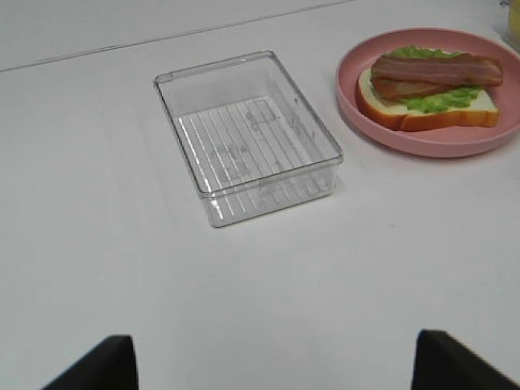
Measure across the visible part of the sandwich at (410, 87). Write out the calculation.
Actual span ≈ 13.6 cm
Edges: (358, 83), (489, 95)
Apparent span = √((489 − 358)² + (95 − 83)²) = 132 px
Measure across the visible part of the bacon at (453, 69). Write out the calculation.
Actual span ≈ 13.8 cm
Edges: (372, 71), (501, 69)
Apparent span = √((501 − 372)² + (71 − 69)²) = 129 px
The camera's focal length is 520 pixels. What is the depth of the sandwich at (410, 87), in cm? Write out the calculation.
Depth = focal length × actual span ÷ apparent span = 520 × 13.6 ÷ 132 = 53.6 cm
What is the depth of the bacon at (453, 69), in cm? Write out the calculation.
Depth = focal length × actual span ÷ apparent span = 520 × 13.8 ÷ 129 = 55.6 cm
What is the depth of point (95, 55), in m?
0.666
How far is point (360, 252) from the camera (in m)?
0.453
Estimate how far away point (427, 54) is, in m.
0.596
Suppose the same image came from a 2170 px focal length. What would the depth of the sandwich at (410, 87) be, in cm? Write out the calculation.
Depth = focal length × actual span ÷ apparent span = 2170 × 13.6 ÷ 132 = 223.6 cm
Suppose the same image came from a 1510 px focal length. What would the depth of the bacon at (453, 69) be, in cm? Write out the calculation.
Depth = focal length × actual span ÷ apparent span = 1510 × 13.8 ÷ 129 = 161.5 cm
